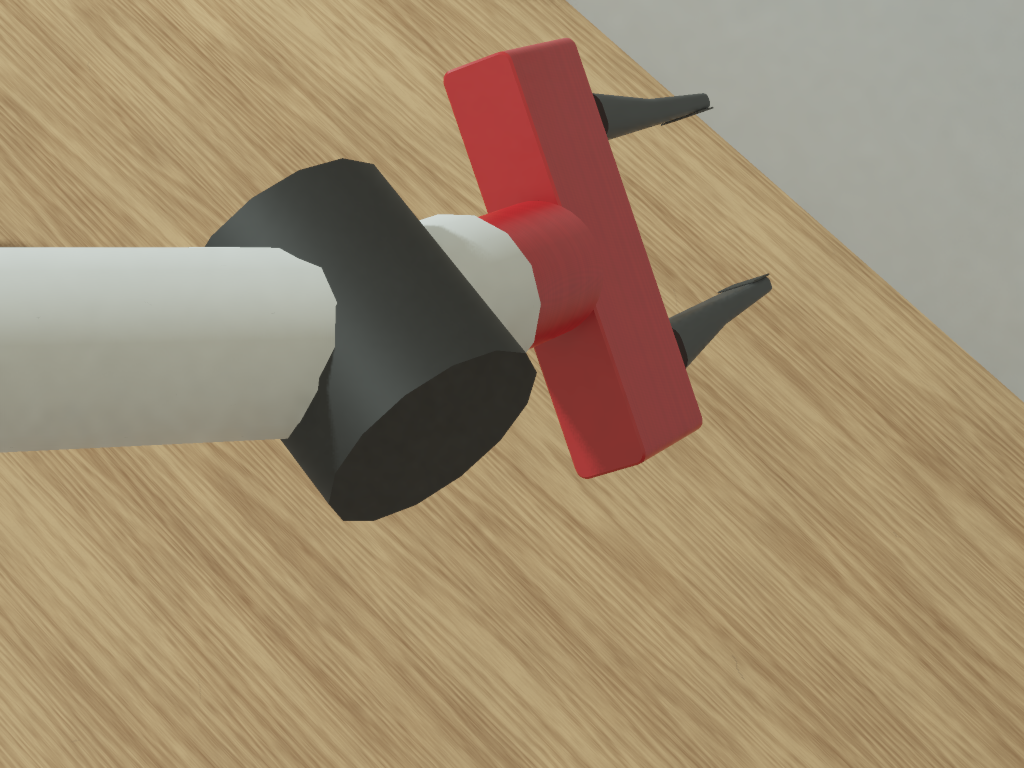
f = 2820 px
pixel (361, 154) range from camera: 1.4 meters
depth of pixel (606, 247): 1.0 meters
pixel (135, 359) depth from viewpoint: 0.8 meters
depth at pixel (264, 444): 1.4 meters
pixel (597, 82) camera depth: 1.5 meters
